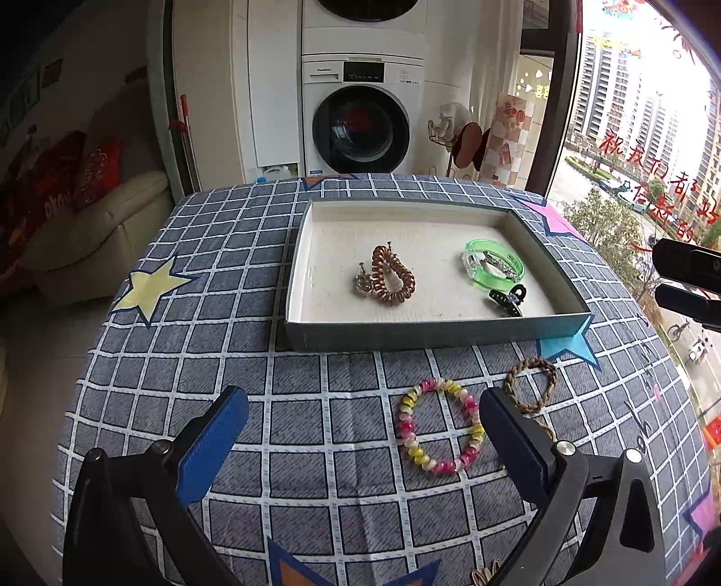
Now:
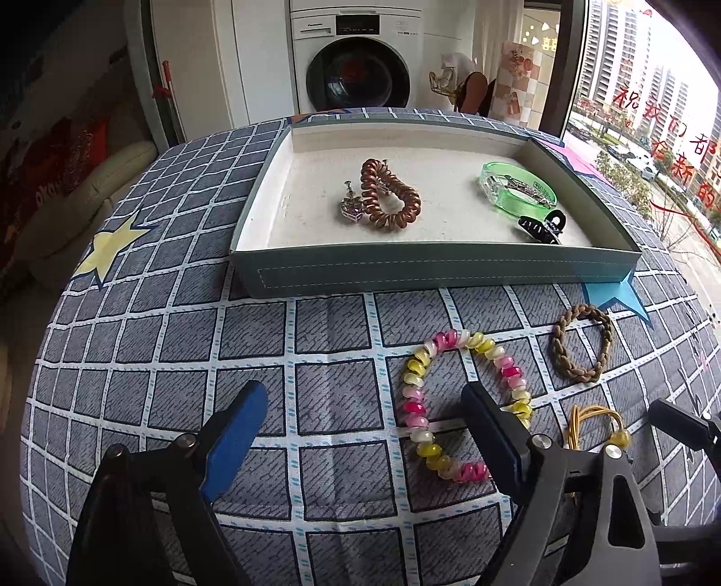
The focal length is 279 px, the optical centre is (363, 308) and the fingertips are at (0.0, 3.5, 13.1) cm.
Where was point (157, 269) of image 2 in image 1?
[206, 318]
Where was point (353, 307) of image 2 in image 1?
[366, 361]
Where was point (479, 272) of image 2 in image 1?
[454, 337]
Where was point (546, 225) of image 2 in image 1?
[510, 297]
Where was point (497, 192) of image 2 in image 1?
[475, 268]
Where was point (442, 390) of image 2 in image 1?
[425, 416]
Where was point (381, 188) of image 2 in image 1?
[386, 268]
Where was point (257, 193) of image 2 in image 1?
[294, 270]
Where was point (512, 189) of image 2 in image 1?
[487, 264]
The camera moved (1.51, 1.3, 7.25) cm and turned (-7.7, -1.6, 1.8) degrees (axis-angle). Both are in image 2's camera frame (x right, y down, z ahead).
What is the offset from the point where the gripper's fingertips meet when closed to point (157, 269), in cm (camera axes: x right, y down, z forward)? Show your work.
Same point in image 1: (206, 318)
Lens distortion: too large to triangulate
Estimated depth ≈ 17.3 cm
Right of the camera ≈ -16.2 cm
Down from the camera ≈ -3.1 cm
Offset = (right, down, depth) - fingertips = (-16.2, -3.1, 17.3) - (0.0, 3.5, 13.1) = (-16.2, -6.6, 4.2) cm
If I closed now, would that point be between the fingertips? no
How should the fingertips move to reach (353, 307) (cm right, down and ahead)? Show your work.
Same point in image 1: (366, 361)
Lens distortion: small
Corrected for the turn = (366, 361) rotated by (7.7, 1.6, -1.8) degrees = (375, 323)
Parallax in x = 375 - 353 = 22 px
Pixels from centre = 375 - 363 = 12 px
Depth = (focal length × move right - pixels from centre × move ahead) / parallax = (279 × 1.51 - 12 × 7.25) / 22 = (421.29 - 87) / 22 = 334.29 / 22 = 15.2 cm
Right of the camera = (x - centre x) × depth / focal length = (353 - 363) × 15.2 / 279 = -0.5 cm
Down from the camera = (y - centre y) × depth / focal length = (307 - 308) × 15.2 / 279 = -0.1 cm
Offset = (right, down, depth) - fingertips = (-0.5, -0.1, 15.2) - (0.0, 3.5, 13.1) = (-0.5, -3.6, 2.1) cm
If I closed now, would that point be between the fingertips? no
